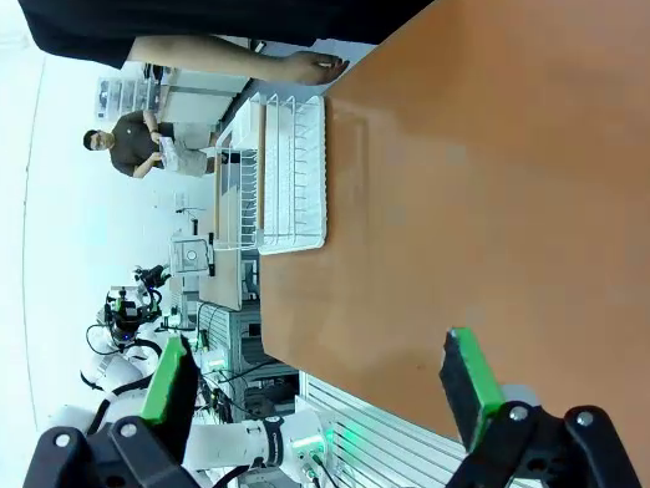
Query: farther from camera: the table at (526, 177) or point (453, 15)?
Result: point (453, 15)
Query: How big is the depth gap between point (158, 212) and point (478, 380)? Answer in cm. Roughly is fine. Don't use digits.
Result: five hundred twenty-seven centimetres
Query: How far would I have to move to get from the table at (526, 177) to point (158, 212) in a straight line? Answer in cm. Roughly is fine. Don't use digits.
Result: five hundred forty-five centimetres
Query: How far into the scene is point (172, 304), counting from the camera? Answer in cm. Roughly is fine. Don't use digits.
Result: four hundred eleven centimetres
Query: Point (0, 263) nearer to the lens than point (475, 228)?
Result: no
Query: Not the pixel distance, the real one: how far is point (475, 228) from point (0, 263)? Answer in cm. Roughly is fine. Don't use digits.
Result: five hundred seventy-five centimetres
